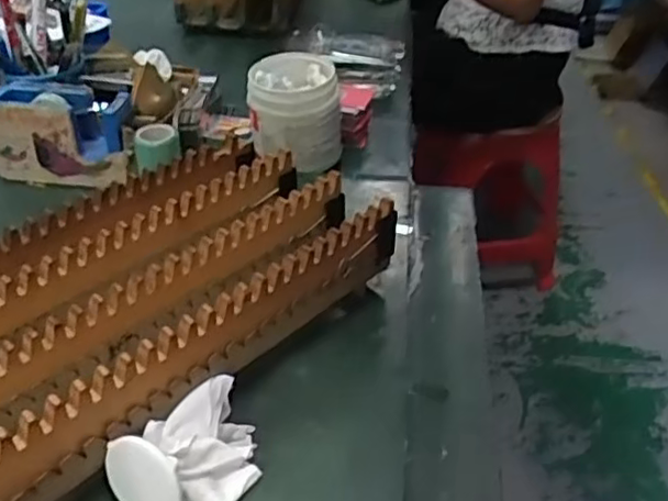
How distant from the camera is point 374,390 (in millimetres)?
470

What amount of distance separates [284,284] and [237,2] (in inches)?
27.67

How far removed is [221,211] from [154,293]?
112 millimetres

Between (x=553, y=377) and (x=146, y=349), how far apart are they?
4.155ft

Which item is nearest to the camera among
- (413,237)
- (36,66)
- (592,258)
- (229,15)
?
(413,237)

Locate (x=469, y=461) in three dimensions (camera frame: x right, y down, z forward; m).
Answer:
(0.088, 0.137, 0.435)

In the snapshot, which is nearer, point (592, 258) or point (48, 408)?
point (48, 408)

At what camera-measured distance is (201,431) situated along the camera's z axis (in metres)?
0.40

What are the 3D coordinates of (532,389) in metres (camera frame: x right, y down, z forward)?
(0.430, 0.301, 1.453)

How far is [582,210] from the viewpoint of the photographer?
2.02 m

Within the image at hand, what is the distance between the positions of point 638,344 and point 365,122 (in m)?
1.11

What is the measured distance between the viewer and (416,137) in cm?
139.1

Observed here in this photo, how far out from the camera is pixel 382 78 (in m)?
0.91

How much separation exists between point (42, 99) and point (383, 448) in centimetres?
45.0

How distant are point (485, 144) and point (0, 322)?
1.21 m

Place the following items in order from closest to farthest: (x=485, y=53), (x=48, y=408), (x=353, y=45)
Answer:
1. (x=48, y=408)
2. (x=353, y=45)
3. (x=485, y=53)

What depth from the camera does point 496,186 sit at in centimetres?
155.3

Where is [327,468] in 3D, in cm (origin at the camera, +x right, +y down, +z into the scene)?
(-0.4, 13.5, 41.6)

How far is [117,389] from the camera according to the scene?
1.230ft

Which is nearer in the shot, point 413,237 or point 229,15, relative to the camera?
point 413,237

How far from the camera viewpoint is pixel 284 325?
1.529 ft

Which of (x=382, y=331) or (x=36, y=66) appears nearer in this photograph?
(x=382, y=331)

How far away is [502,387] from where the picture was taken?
1453 millimetres
